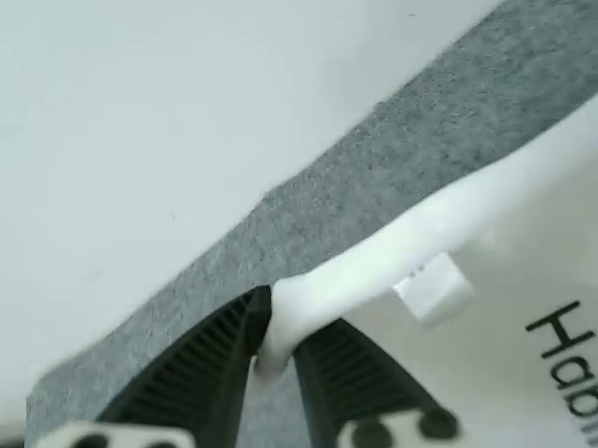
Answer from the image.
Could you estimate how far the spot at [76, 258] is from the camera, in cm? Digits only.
36

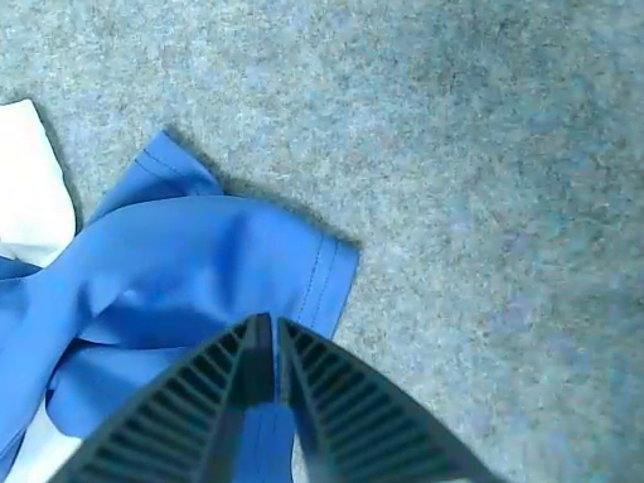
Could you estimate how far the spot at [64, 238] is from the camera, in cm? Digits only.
26

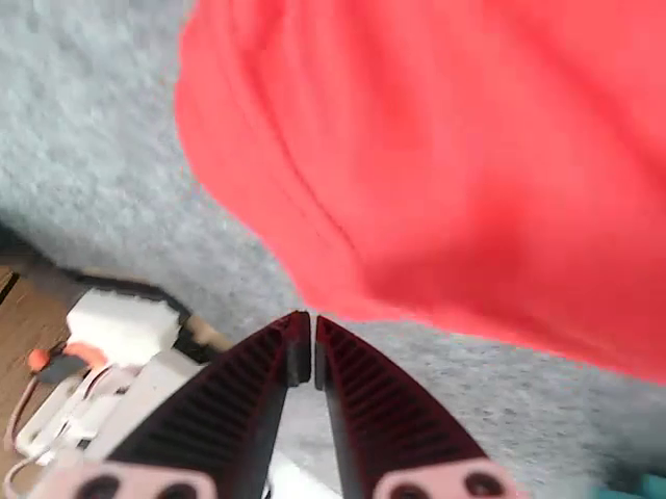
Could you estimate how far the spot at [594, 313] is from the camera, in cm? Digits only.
13

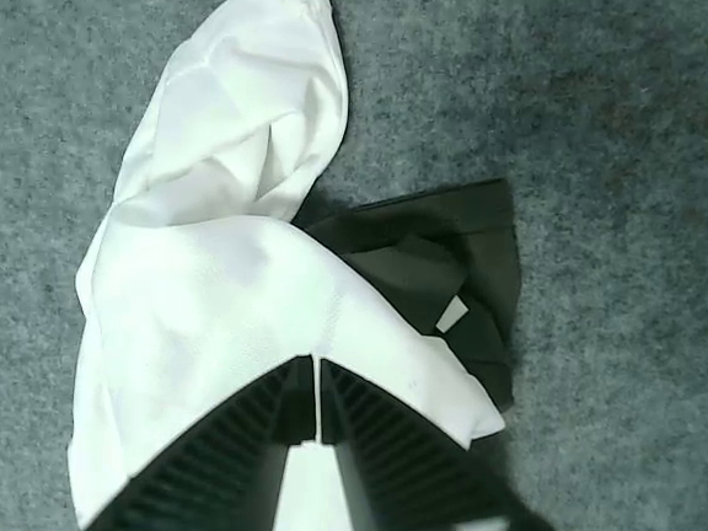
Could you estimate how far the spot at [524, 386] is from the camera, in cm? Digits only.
23

